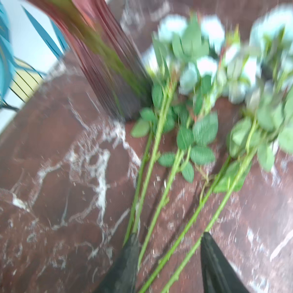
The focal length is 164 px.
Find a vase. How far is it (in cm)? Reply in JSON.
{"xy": [107, 63], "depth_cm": 21.8}
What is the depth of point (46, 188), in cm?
30.6
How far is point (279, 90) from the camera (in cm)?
22.9
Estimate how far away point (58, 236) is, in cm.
27.1
